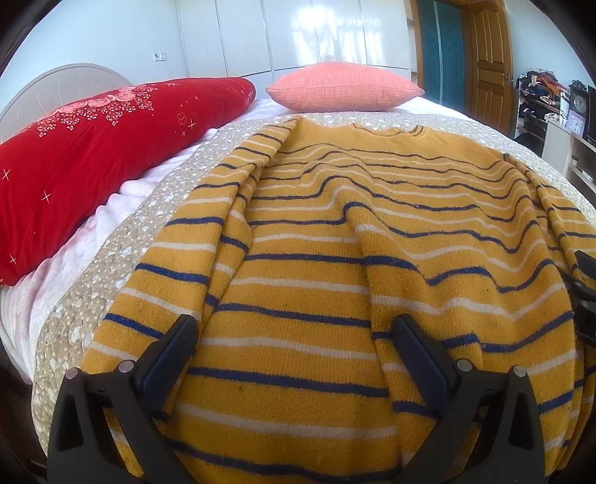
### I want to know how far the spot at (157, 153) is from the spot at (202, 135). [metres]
0.164 metres

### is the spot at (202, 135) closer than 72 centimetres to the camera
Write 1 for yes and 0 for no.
1

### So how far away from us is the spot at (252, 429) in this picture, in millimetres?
66 millimetres

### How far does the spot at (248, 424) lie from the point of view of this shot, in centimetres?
6.8 centimetres

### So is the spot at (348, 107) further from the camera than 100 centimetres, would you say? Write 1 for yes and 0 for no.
0

